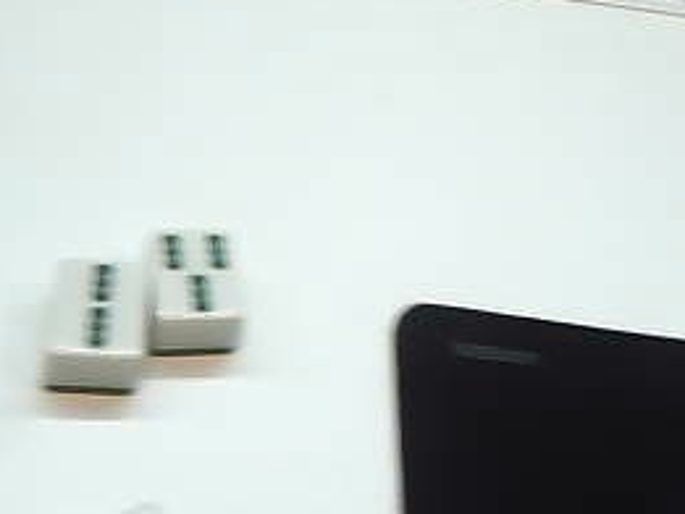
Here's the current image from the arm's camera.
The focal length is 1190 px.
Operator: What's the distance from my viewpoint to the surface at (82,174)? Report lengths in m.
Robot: 0.492 meters
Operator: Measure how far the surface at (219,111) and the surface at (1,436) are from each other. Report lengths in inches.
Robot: 7.4 inches
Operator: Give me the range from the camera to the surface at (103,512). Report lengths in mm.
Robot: 396 millimeters
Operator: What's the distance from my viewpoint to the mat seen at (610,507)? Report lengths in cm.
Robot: 43.6 centimeters
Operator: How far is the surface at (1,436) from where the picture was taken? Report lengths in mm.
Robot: 404 millimeters
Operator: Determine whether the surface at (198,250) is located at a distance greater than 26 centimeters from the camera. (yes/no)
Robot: yes
